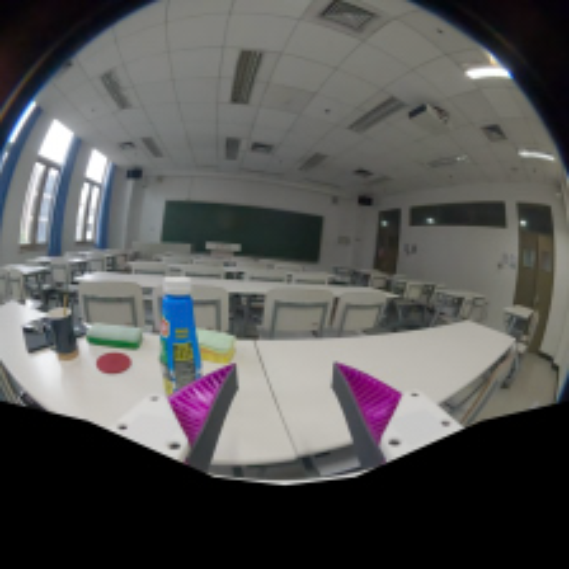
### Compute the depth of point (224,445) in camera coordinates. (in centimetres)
26.7

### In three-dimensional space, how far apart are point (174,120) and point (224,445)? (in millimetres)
4006

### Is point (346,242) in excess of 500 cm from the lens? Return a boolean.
True

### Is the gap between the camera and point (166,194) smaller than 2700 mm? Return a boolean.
False

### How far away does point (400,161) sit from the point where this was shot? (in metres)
3.531

